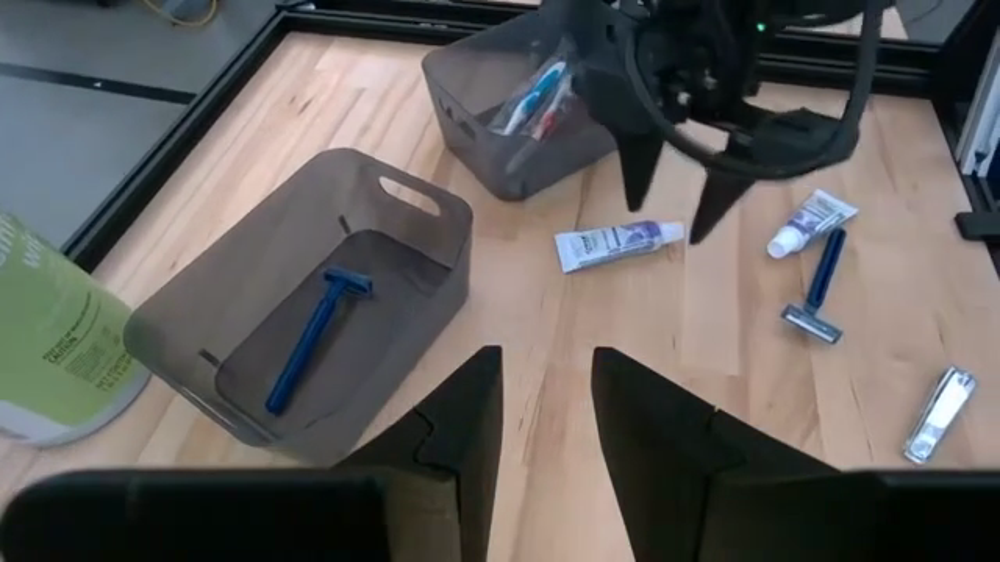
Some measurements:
### If the white tube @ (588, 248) were nudged slightly to the left from the camera's view, would the white tube and the white cap @ (786, 244) end up further apart or closer together?
further apart

### If the camera image were accidentally flipped horizontally twice, which side of the gripper would the white tube be on, left or right?
right

### Someone who gets it right says the white cap @ (786, 244) is on which side of the gripper in the camera view, right or left?
right

### After mirroring the image left-to-right, is the grey bin @ (213, 333) on the right or left side?
right

### To push the grey bin @ (213, 333) aside, should the gripper travel along the left or right part of the frame?
left

